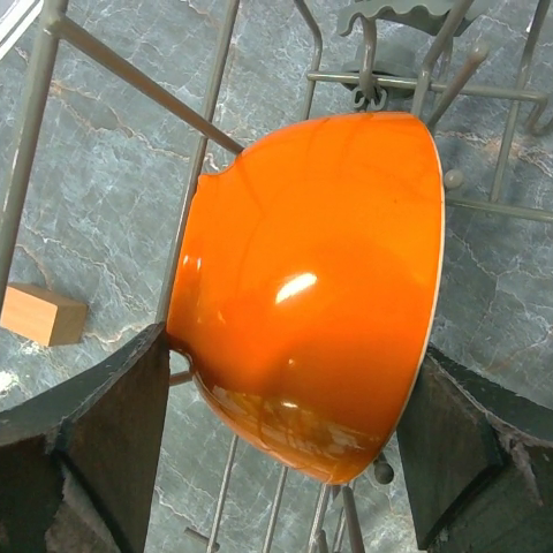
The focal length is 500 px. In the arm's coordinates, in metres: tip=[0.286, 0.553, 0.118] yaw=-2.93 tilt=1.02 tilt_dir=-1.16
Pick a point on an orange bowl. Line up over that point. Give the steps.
Orange bowl: at (301, 313)
Where the gripper would land: (281, 334)
Error right in the picture ≈ 0.015 m
Error up in the picture ≈ 0.005 m
Picture right, in the arm's axes = (cos(yaw), sin(yaw)) = (cos(-2.93), sin(-2.93)) = (-0.978, -0.210)
Picture up, in the arm's axes = (-sin(yaw), cos(yaw)) = (0.210, -0.978)
Move = error right * picture right + error up * picture up = 0.015 * (-0.978, -0.210) + 0.005 * (0.210, -0.978) = (-0.014, -0.008) m
Target = tip + move = (0.286, 0.553) + (-0.014, -0.008) = (0.272, 0.545) m
Length of the move = sqrt((-0.014)^2 + (-0.008)^2) = 0.016 m
Lined up to begin with (within 0.02 m)? 0.016 < 0.02, so yes
